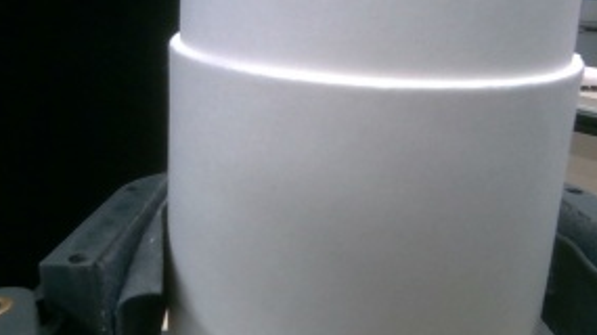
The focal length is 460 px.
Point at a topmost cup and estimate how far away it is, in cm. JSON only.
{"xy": [380, 28], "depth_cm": 4.9}
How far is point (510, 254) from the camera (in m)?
0.062
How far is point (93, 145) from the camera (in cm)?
114.6
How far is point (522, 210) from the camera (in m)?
0.061
